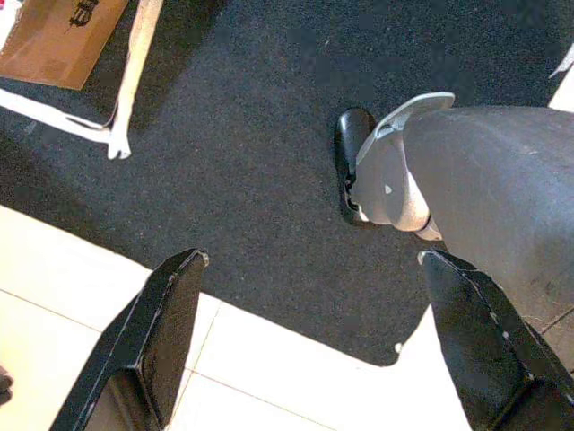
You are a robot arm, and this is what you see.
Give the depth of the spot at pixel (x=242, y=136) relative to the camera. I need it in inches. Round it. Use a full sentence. The distance from the camera to the spot at pixel (x=242, y=136) is 24 in.
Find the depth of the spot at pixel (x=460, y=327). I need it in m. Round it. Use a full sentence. The z-distance from the camera to the spot at pixel (x=460, y=327) is 0.09 m.
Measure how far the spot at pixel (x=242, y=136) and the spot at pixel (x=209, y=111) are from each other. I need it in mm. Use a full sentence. The distance from the spot at pixel (x=242, y=136) to the spot at pixel (x=209, y=111) is 66 mm.
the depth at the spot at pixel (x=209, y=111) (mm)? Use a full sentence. From the viewpoint of this photo, the spot at pixel (x=209, y=111) is 597 mm away.
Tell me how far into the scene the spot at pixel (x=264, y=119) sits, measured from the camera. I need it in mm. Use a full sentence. The spot at pixel (x=264, y=119) is at a depth of 595 mm.
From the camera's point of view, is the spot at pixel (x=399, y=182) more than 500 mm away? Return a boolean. False
